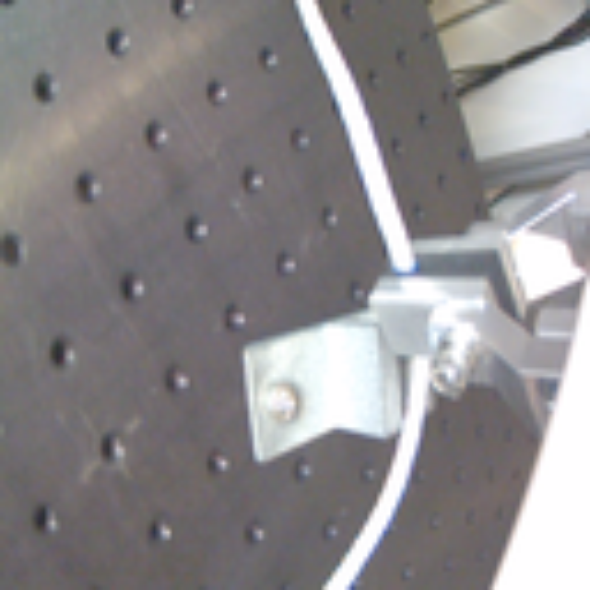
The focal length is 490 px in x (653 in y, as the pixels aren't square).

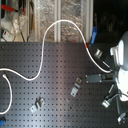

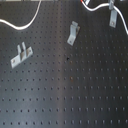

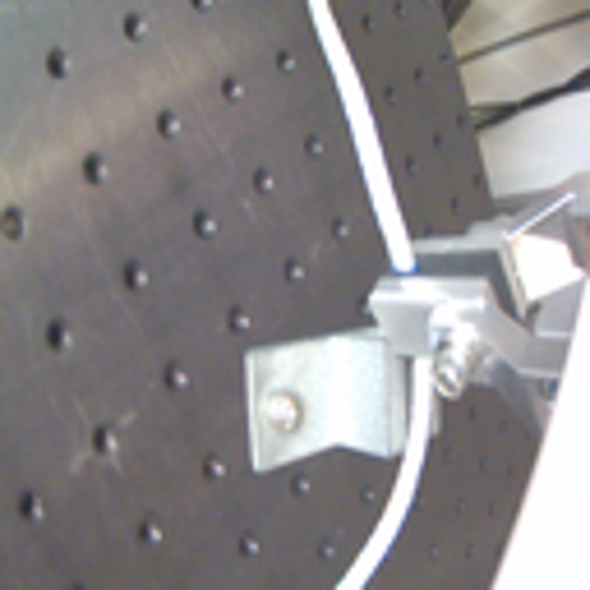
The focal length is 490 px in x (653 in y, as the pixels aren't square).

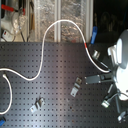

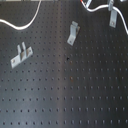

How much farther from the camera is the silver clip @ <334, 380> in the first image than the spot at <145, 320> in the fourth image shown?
42 millimeters.
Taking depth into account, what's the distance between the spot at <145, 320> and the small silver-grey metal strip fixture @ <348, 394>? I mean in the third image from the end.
70 millimeters.
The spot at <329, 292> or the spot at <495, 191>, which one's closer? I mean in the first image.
The spot at <329, 292>.
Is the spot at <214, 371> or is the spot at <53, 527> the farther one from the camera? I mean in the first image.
The spot at <214, 371>.
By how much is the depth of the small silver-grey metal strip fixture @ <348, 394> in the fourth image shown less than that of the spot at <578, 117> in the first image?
606 millimeters.
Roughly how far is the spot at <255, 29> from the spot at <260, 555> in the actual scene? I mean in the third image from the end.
129 millimeters.
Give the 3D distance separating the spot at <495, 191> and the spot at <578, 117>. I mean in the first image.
218 millimeters.
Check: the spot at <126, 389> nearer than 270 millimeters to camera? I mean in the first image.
Yes.
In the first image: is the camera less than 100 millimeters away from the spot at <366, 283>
No.
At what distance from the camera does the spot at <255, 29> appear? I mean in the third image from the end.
152 millimeters.
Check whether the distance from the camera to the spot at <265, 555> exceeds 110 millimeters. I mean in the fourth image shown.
Yes.
